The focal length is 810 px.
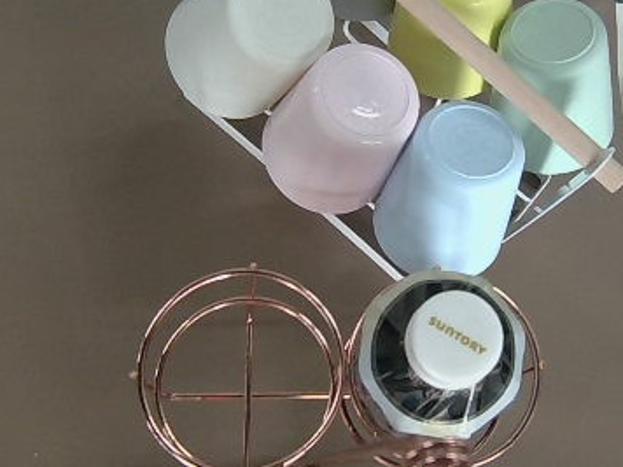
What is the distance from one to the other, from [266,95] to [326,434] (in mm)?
215

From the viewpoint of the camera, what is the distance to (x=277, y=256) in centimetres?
53.6

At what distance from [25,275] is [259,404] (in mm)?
162

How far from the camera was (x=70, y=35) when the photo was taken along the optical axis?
0.556m

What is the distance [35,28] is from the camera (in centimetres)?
55.4

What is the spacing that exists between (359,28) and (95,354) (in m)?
0.279

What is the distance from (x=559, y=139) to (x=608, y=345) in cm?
21.8

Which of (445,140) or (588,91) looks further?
(588,91)

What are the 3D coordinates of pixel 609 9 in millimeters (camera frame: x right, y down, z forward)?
(229, -173, 607)

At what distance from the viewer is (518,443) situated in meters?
0.523

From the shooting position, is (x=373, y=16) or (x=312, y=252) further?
(x=312, y=252)

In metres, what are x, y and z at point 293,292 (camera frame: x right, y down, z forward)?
(-0.012, 0.039, 0.532)

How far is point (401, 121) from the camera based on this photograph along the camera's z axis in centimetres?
39.1

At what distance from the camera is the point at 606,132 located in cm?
45.1

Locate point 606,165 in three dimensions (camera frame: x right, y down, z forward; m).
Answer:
(0.144, -0.033, 0.385)

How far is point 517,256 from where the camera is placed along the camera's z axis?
1.823 feet

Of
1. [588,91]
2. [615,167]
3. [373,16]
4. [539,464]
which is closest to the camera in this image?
[615,167]

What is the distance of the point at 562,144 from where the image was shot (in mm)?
391

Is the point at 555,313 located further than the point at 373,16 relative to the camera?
Yes

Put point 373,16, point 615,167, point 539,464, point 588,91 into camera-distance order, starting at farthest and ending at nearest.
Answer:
1. point 539,464
2. point 373,16
3. point 588,91
4. point 615,167

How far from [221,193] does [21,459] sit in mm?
197

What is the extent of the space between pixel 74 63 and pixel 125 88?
3.6 centimetres

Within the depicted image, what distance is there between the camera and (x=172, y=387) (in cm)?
50.8
